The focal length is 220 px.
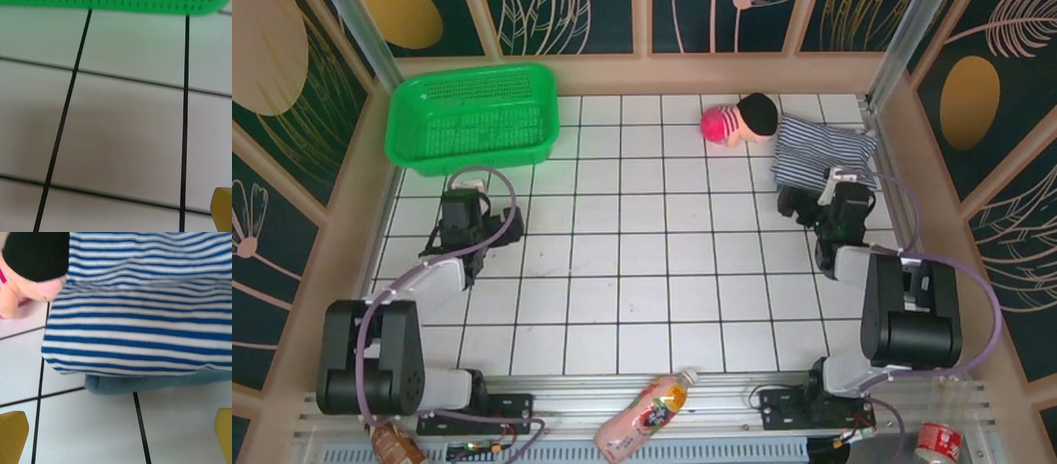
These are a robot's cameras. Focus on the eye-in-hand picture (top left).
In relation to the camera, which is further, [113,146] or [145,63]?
[145,63]

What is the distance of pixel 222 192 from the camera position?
90 millimetres

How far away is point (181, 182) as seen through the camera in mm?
167

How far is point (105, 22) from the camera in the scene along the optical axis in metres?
0.218

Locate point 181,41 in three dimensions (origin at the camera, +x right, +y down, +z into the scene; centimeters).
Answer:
(6.4, -7.2, 21.9)

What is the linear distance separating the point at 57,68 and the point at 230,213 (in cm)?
16.4

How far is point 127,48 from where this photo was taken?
209mm

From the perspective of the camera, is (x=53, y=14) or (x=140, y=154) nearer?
(x=140, y=154)

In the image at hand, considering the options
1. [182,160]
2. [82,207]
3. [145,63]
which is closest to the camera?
[82,207]

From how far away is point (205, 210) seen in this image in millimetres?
162

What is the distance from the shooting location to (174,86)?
7.82 inches

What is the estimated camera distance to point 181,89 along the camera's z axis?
0.198 metres

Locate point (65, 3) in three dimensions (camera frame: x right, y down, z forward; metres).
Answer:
(-0.049, -0.109, 0.210)

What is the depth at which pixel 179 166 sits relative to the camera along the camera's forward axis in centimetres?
17.2

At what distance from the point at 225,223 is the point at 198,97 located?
0.126m

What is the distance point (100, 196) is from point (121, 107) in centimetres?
7.3

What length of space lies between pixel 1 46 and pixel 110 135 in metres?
0.131

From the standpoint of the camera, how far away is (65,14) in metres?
0.217

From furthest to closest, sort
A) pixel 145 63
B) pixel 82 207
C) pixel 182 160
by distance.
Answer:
1. pixel 145 63
2. pixel 182 160
3. pixel 82 207

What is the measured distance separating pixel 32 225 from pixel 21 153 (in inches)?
2.02

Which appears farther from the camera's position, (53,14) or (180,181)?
(53,14)

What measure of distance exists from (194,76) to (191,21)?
2.59 inches

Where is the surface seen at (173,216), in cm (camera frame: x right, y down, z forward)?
(4.1, 7.1, 15.7)
